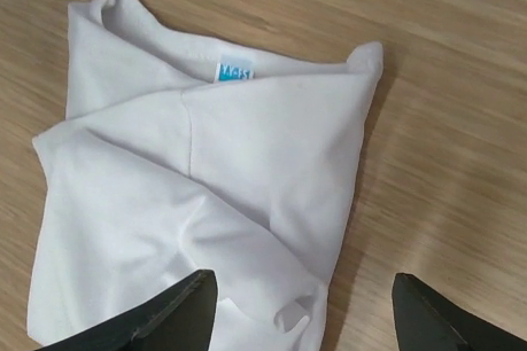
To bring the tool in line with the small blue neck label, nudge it left.
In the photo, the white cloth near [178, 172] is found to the left of the gripper.
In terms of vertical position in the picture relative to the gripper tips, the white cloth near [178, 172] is further up.
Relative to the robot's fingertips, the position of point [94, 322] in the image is lower.
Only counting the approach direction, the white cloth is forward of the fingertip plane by 10.9 cm.
